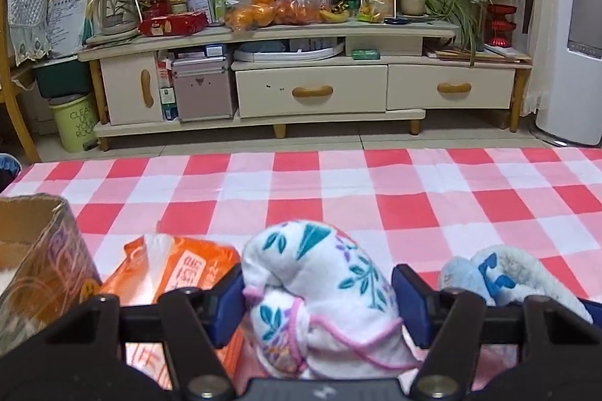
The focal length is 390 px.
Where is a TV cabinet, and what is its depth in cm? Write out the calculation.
Location: (305, 77)
Edge pixels: (303, 26), (307, 123)
Size in the image = √((307 - 303)² + (123 - 26)²) = 97 px
Physical size ≈ 34.0 cm
Distance = focal length × physical size / size in the image = 390 × 34.0 / 97 = 136.7 cm
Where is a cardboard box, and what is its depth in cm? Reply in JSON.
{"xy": [40, 259], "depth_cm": 16.6}
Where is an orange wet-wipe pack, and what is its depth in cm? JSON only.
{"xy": [180, 264], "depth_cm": 20.8}
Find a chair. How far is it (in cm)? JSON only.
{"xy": [6, 73], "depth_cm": 104.2}
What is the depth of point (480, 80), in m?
1.337
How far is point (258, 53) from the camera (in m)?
1.286
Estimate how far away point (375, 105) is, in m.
1.363
